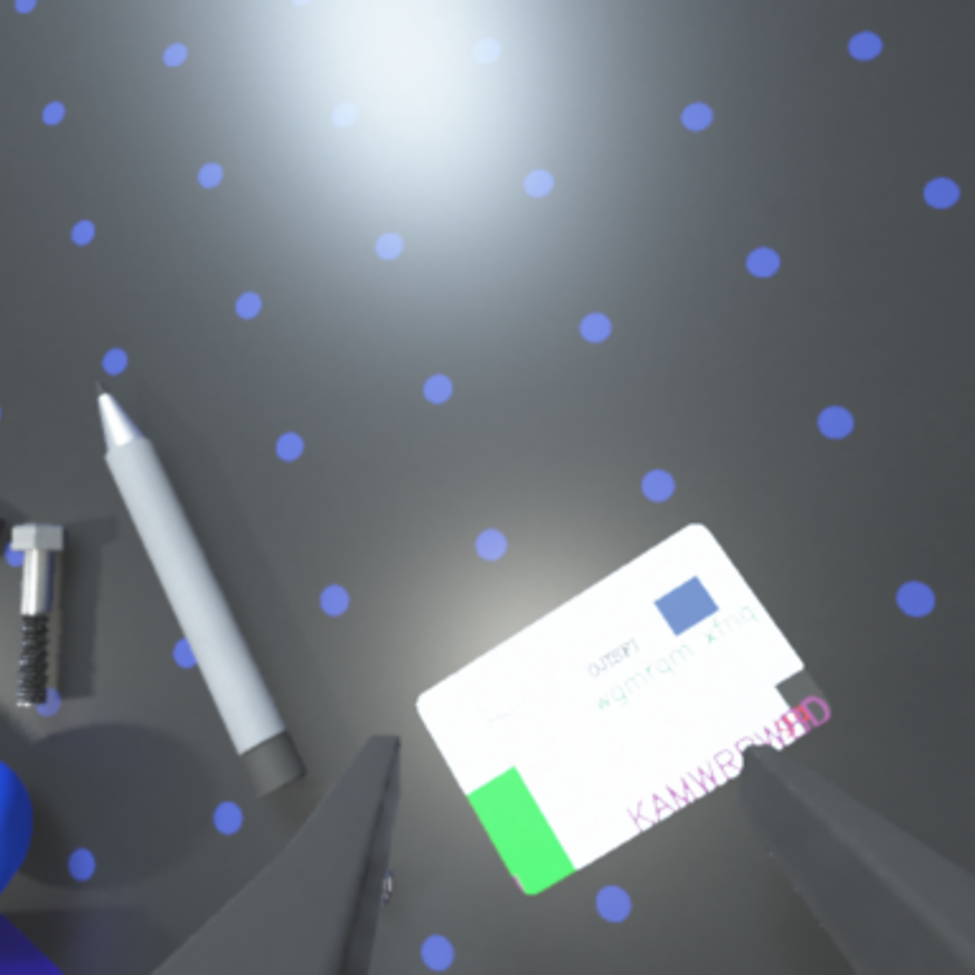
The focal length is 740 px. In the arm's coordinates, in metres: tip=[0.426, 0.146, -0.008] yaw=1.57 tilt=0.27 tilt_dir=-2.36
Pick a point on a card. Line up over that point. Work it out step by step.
Card: pixel (620, 709)
Where the gripper would land: (577, 735)
Gap right in the picture ≈ 0.010 m
Gap up in the picture ≈ 0.007 m
Picture right, in the arm's axes = (cos(yaw), sin(yaw)) = (cos(1.57), sin(1.57)) = (0.001, 1.000)
Picture up, in the arm's axes = (-sin(yaw), cos(yaw)) = (-1.000, 0.001)
Move = gap right × picture right + gap up × picture up = 0.010 × (0.001, 1.000) + 0.007 × (-1.000, 0.001) = (-0.007, 0.010) m
Target = tip + move = (0.426, 0.146) + (-0.007, 0.010) = (0.419, 0.156) m
Distance to move = √((-0.007)² + 0.010²) = 0.012 m
Lined up before moving (within 0.02 m)? 0.012 < 0.02, so yes
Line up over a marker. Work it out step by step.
Marker: pixel (199, 605)
Where the gripper would land: (577, 735)
Gap right in the picture ≈ -0.098 m
Gap up in the picture ≈ 0.029 m
Picture right, in the arm's axes = (cos(yaw), sin(yaw)) = (cos(1.57), sin(1.57)) = (0.001, 1.000)
Picture up, in the arm's axes = (-sin(yaw), cos(yaw)) = (-1.000, 0.001)
Move = gap right × picture right + gap up × picture up = -0.098 × (0.001, 1.000) + 0.029 × (-1.000, 0.001) = (-0.029, -0.098) m
Target = tip + move = (0.426, 0.146) + (-0.029, -0.098) = (0.397, 0.048) m
Distance to move = √((-0.029)² + (-0.098)²) = 0.102 m
Lined up before moving (within 0.02 m)? 0.102 ≥ 0.02, so no
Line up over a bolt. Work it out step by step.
Bolt: pixel (36, 605)
Where the gripper would land: (577, 735)
Gap right in the picture ≈ -0.149 m
Gap up in the picture ≈ 0.028 m
Picture right, in the arm's axes = (cos(yaw), sin(yaw)) = (cos(1.57), sin(1.57)) = (0.001, 1.000)
Picture up, in the arm's axes = (-sin(yaw), cos(yaw)) = (-1.000, 0.001)
Move = gap right × picture right + gap up × picture up = -0.149 × (0.001, 1.000) + 0.028 × (-1.000, 0.001) = (-0.028, -0.149) m
Target = tip + move = (0.426, 0.146) + (-0.028, -0.149) = (0.398, -0.003) m
Distance to move = √((-0.028)² + (-0.149)²) = 0.152 m
Lined up before moving (within 0.02 m)? 0.152 ≥ 0.02, so no
